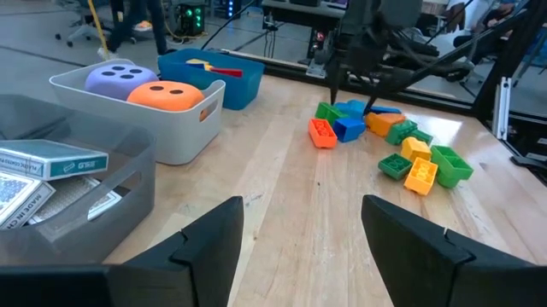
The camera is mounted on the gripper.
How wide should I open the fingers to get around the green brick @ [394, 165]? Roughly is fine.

approx. 4 cm

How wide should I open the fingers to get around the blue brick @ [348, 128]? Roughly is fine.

approx. 6 cm

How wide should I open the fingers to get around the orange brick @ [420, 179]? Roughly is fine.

approx. 3 cm

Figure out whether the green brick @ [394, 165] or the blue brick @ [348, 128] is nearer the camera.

the green brick

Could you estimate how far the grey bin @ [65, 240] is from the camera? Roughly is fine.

approx. 20 cm

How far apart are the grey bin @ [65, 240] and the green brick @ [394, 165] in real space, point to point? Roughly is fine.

approx. 39 cm

